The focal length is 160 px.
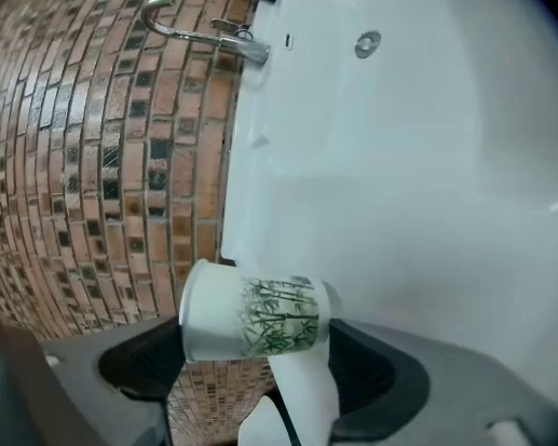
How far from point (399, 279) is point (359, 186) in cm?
7.4

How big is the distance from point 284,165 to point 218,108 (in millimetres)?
262

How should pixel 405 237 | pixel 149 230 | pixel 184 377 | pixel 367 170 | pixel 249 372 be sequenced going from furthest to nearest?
pixel 249 372 → pixel 184 377 → pixel 149 230 → pixel 367 170 → pixel 405 237

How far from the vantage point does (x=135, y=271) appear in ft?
1.107

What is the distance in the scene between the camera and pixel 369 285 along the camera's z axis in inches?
4.11

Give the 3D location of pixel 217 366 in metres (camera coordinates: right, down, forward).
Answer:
(-0.261, 0.651, 0.548)

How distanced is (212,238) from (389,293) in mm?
404

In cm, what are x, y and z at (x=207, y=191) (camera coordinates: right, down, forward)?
(-17.3, -7.9, 37.6)

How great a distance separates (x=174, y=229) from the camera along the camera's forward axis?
1.189 feet

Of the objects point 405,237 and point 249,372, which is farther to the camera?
point 249,372

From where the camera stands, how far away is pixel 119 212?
0.292m

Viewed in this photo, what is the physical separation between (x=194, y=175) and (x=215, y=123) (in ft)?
0.442

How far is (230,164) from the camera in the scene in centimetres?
37.8

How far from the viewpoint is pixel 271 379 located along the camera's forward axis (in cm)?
74.1

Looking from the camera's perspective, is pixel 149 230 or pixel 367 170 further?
pixel 149 230

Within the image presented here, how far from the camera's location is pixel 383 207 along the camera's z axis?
0.106 m

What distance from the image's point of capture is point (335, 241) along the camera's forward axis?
14.2 cm
